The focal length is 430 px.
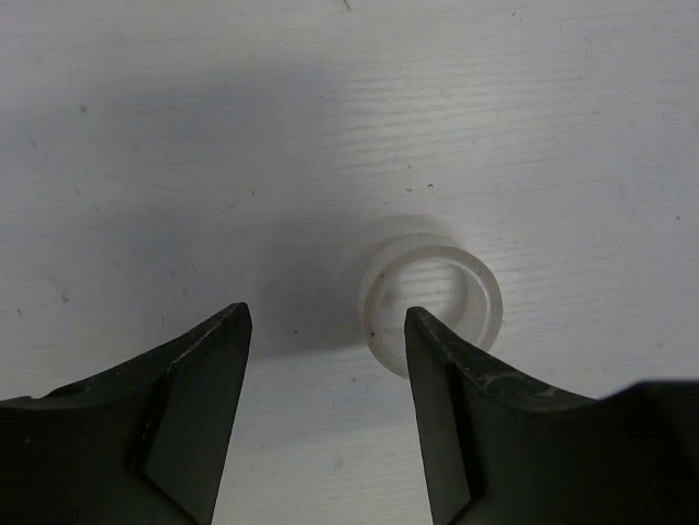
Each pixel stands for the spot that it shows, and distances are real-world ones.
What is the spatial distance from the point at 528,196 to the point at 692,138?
0.208 feet

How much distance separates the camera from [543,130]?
150mm

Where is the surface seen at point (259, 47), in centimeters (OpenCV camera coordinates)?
(-2.6, -7.0, 13.6)

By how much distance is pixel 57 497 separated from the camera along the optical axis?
0.06 m

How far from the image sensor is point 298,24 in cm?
13.5

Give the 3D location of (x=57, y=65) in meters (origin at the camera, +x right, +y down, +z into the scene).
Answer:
(-0.089, -0.063, 0.133)

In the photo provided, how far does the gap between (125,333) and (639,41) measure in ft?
0.69

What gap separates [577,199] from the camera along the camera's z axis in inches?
6.25

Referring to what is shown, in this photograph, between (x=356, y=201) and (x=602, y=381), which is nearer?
(x=356, y=201)

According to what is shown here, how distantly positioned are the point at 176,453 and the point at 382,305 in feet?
0.32

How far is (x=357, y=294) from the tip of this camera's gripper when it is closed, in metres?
0.02

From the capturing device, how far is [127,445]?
0.07m

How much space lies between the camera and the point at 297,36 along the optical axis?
136 millimetres

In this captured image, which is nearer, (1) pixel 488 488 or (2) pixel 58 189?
(1) pixel 488 488

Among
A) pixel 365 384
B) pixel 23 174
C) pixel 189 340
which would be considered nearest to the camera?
pixel 189 340

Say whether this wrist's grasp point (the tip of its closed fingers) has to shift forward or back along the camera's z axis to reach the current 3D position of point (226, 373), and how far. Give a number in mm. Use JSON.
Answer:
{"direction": "back", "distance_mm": 31}

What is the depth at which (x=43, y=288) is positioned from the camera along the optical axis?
15.4 cm

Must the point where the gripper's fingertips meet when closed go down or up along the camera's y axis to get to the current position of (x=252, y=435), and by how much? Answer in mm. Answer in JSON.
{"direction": "down", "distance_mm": 54}

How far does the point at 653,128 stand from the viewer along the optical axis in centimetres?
15.3

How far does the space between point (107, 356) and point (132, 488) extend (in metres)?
0.11

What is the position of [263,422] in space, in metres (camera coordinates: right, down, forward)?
(-0.032, 0.065, 0.177)

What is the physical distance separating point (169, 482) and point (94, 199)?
0.10 m

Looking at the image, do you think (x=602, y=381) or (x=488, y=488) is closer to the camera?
(x=488, y=488)

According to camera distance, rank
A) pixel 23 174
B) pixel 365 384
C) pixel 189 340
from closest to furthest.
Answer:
pixel 189 340 < pixel 23 174 < pixel 365 384

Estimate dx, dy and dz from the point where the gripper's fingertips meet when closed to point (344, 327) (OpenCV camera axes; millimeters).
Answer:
(7, 7, 18)

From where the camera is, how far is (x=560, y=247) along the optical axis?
0.16m

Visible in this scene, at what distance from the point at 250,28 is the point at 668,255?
0.18m
